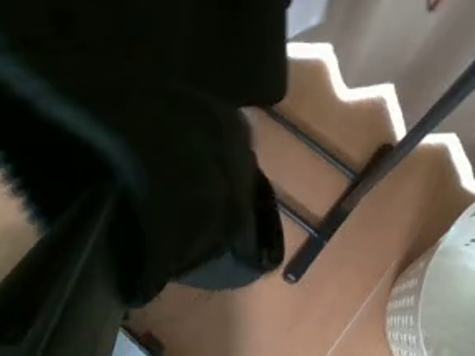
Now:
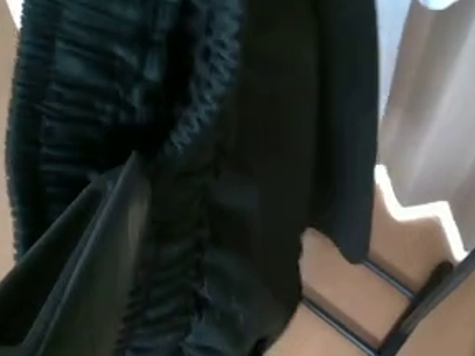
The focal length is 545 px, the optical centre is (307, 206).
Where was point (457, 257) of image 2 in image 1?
[398, 138]
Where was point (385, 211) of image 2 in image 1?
[331, 92]
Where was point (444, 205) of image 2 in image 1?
[389, 87]
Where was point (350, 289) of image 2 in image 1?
[292, 169]
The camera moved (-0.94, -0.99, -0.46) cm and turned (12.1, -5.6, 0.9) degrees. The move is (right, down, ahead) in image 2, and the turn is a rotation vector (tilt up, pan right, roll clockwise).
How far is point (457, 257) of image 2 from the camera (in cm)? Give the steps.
Same point in image 1: (398, 138)
Lens distortion: small
Without the rotation = (398, 138) rotated by (-12.1, 5.6, -0.9) degrees = (453, 252)
Shift in y = 252 - 257 = -5 px, too small to triangulate
Depth: about 132.9 cm
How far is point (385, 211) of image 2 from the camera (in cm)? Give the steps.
Same point in image 1: (331, 92)
Lens distortion: small
Without the rotation = (331, 92) rotated by (-12.1, 5.6, -0.9) degrees = (383, 208)
Shift in y = 208 - 211 = -3 px, too small to triangulate
Depth: about 137.3 cm
